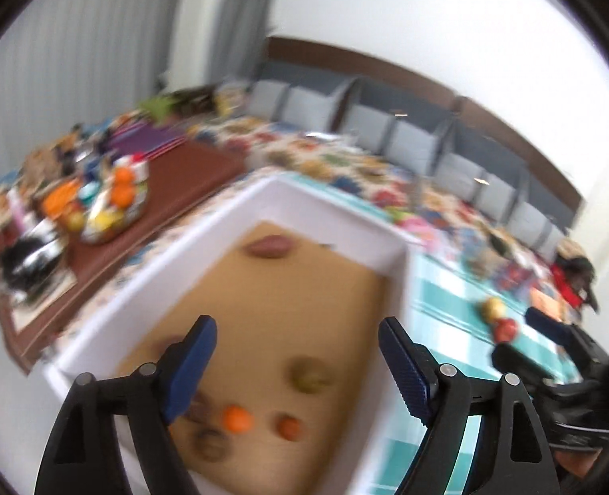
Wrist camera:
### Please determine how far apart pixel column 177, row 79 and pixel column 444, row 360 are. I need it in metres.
About 1.956 metres apart.

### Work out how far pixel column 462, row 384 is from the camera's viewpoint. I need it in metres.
The camera is 0.065 metres from pixel column 462, row 384.

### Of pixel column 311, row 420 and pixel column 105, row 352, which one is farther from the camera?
Pixel column 311, row 420 is the more distant one.

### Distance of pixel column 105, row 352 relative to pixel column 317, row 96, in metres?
Roughly 1.435 metres in a straight line.

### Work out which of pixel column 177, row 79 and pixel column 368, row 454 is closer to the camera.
Pretty sure it's pixel column 368, row 454.

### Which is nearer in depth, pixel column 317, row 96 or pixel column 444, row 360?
Going with pixel column 444, row 360.

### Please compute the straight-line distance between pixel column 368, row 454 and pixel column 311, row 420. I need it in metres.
It comes to 0.103 metres.

